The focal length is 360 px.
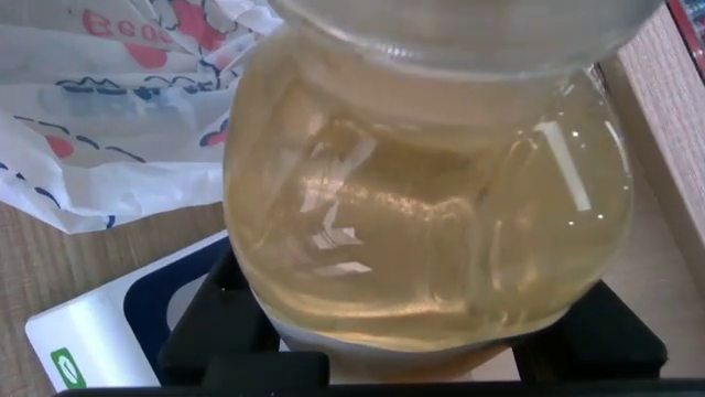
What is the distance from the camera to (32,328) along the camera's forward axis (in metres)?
0.144

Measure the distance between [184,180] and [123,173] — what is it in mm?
23

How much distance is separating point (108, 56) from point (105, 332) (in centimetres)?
17.1

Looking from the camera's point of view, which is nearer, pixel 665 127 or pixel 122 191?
pixel 122 191

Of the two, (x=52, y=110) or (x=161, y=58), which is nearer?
(x=52, y=110)

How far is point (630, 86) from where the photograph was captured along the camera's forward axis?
0.667ft

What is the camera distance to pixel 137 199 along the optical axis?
14.5 centimetres

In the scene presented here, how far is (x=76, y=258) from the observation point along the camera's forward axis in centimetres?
17.4

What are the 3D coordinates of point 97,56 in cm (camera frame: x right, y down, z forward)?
(-14.9, -8.2, 21.0)

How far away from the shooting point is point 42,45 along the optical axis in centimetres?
18.6

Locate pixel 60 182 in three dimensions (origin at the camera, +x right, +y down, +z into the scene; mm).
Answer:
(-104, -5, 128)

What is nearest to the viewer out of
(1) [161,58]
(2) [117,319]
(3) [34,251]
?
(2) [117,319]

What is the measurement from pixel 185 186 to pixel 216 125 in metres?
0.082

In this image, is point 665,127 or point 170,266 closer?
point 170,266

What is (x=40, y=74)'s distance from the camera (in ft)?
0.594

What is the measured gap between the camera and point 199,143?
0.706ft

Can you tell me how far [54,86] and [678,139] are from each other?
329 millimetres

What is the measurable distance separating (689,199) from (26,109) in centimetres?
34.1

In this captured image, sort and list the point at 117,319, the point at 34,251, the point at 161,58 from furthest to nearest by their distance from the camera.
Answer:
the point at 161,58 → the point at 34,251 → the point at 117,319

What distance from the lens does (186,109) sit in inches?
8.96

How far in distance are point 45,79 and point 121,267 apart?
0.338 feet

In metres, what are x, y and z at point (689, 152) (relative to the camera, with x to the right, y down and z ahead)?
(0.180, -0.023, 0.189)

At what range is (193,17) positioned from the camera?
0.283 meters
